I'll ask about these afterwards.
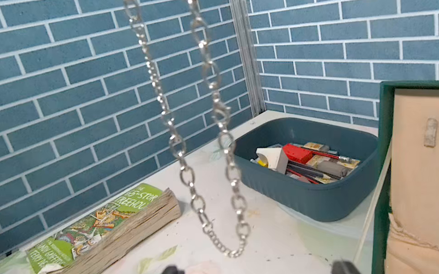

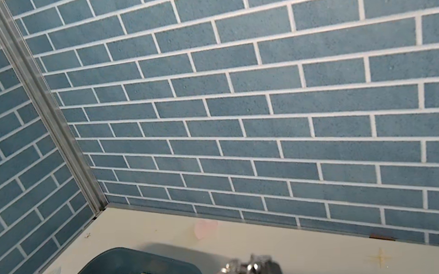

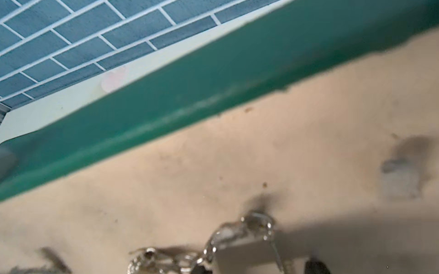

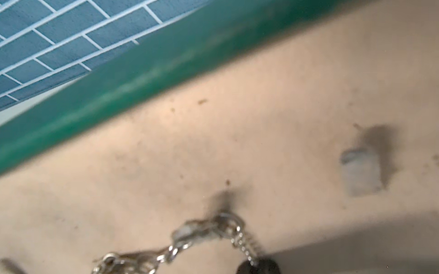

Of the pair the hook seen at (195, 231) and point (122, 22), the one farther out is point (122, 22).
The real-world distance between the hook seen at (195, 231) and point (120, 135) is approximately 31 mm.
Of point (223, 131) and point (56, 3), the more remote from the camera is point (56, 3).
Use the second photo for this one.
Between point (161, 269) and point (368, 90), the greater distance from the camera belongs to point (161, 269).
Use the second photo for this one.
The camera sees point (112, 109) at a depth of 692 mm.
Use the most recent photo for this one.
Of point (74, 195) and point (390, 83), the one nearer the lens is point (390, 83).
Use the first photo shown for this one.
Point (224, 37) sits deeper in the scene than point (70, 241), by 333 mm.
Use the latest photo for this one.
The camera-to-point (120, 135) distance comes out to 70 mm.
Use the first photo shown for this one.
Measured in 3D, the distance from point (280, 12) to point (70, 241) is 625 mm.
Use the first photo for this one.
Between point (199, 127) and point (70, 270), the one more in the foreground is point (70, 270).
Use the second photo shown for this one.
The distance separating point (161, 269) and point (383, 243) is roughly 372 mm.
